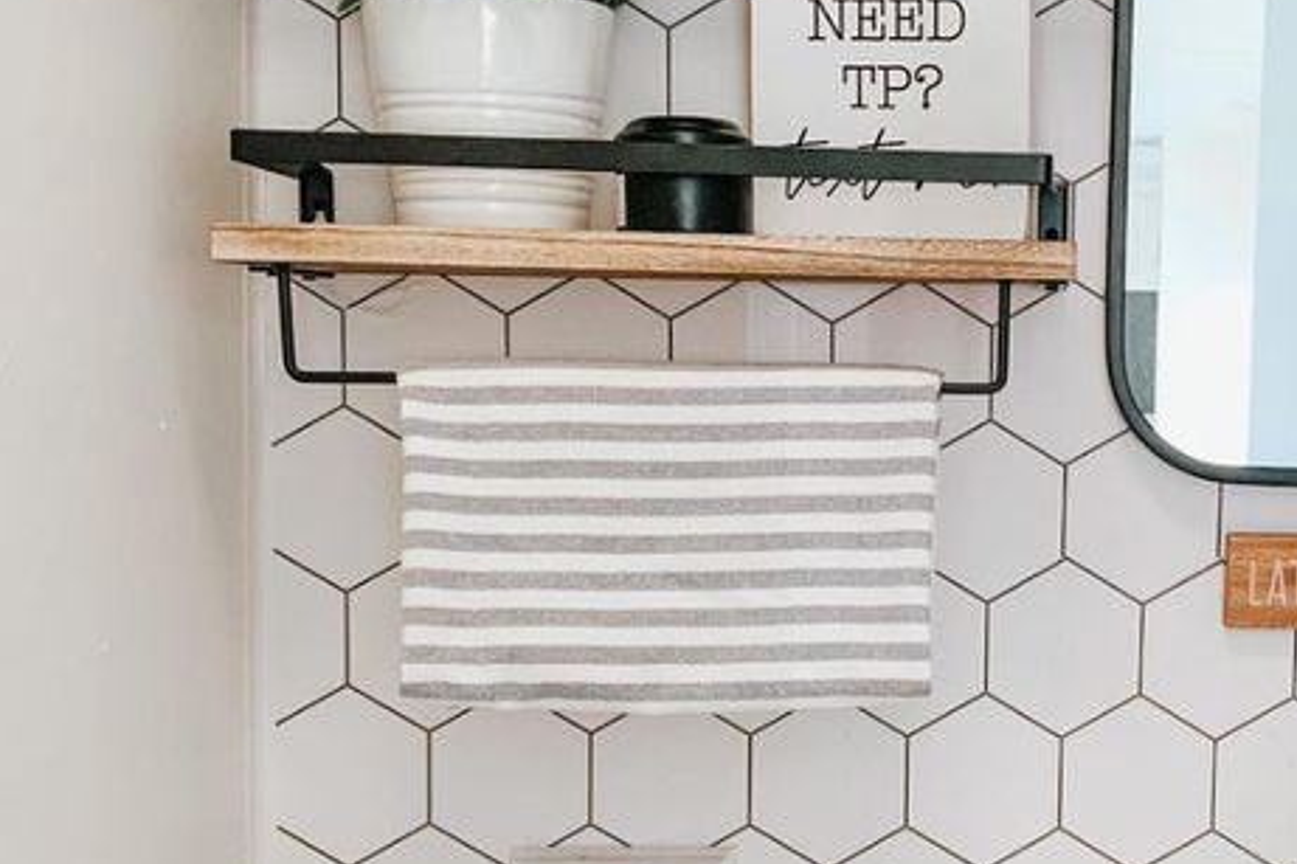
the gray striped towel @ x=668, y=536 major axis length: 0.27 m.
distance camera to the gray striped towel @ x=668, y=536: 1.53 m.
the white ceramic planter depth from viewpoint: 1.49 m.
